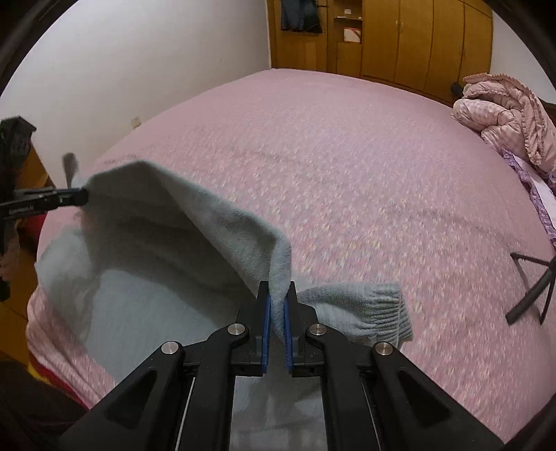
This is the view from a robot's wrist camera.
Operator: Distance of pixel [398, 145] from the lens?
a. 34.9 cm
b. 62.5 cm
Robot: a.
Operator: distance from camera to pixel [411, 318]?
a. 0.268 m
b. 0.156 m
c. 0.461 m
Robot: b.
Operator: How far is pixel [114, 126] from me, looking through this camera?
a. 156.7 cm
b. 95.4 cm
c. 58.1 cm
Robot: b.
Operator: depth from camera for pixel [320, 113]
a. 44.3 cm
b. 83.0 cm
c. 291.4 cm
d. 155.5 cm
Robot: a.
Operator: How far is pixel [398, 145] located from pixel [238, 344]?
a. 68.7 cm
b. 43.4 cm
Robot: b.
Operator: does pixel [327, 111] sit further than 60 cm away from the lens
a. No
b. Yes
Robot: a.
